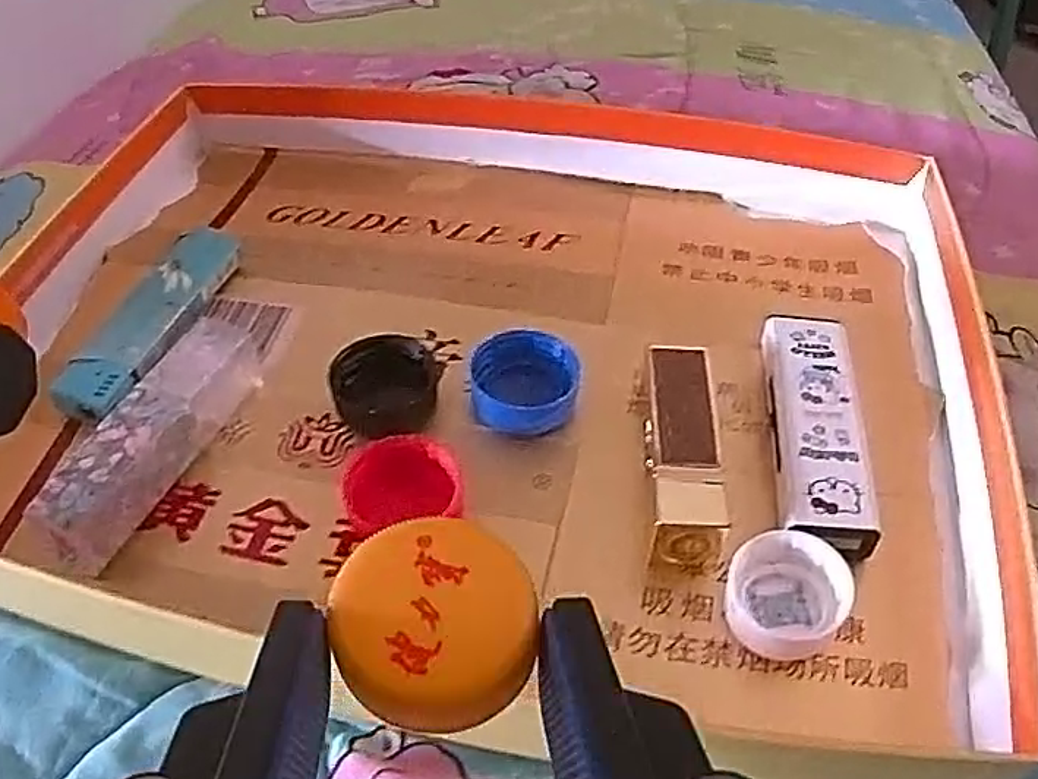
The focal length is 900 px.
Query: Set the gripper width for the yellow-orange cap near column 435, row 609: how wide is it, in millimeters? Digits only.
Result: 29
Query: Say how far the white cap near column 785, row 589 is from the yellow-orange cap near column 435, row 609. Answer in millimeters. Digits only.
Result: 114
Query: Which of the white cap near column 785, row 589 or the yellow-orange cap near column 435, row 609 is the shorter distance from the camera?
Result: yellow-orange cap
